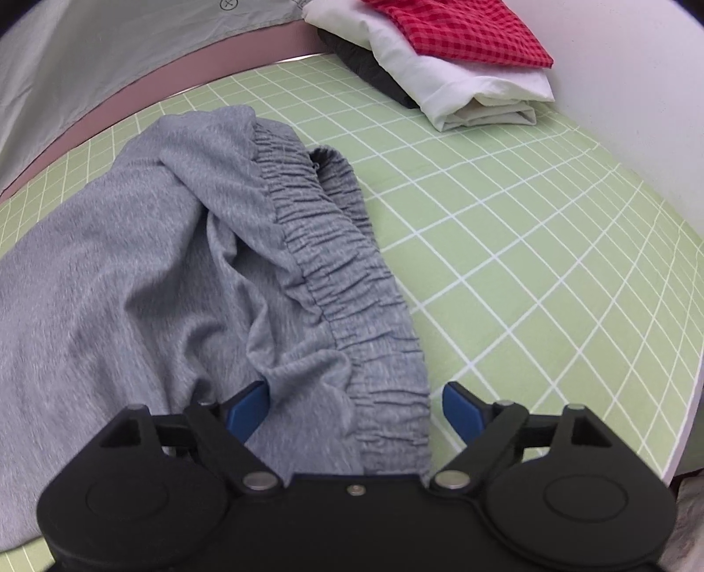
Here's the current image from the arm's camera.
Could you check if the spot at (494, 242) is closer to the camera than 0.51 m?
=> yes
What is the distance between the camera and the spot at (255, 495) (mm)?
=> 51 mm
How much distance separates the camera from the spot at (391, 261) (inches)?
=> 8.5 in
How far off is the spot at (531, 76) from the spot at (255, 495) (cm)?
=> 50.7 cm
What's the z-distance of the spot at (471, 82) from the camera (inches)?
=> 10.5 in
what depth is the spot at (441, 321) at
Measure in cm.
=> 19.5 cm
